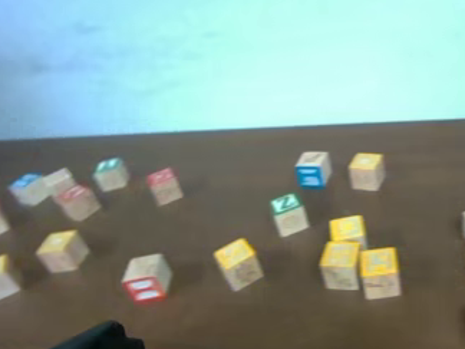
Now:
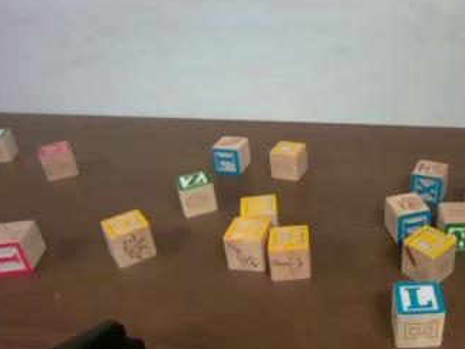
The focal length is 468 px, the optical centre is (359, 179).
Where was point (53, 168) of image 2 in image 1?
[162, 194]
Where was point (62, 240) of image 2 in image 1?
[183, 266]
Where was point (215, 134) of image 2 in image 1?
[296, 149]
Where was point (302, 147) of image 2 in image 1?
[378, 158]
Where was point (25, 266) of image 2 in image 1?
[159, 293]
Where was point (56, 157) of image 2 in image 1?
[163, 184]
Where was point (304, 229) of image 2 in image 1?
[392, 251]
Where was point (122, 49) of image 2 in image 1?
[203, 71]
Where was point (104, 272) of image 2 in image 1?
[221, 295]
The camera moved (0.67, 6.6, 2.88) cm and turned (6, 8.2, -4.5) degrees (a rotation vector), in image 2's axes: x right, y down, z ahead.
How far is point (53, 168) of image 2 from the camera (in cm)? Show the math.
In image 1: (162, 194)
Lens distortion: small
Corrected for the turn = (162, 194) rotated by (-6, -8.2, 4.5) degrees = (73, 227)
Shift in y = 227 - 168 = 59 px
Pixels from centre = 227 - 179 = 48 px
Depth = (focal length · move down - pixels from centre · move ahead) / shift = (468 · 6.6 - 48 · 2.88) / 59 = (3088.8 - 138.24) / 59 = 2950.56 / 59 = 50.0 cm
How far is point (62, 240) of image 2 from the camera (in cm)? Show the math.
In image 1: (183, 266)
Lens distortion: small
Corrected for the turn = (183, 266) rotated by (-6, -8.2, 4.5) degrees = (87, 308)
Shift in y = 308 - 240 = 68 px
Pixels from centre = 308 - 179 = 129 px
Depth = (focal length · move down - pixels from centre · move ahead) / shift = (468 · 6.6 - 129 · 2.88) / 68 = (3088.8 - 371.52) / 68 = 2717.28 / 68 = 40.0 cm
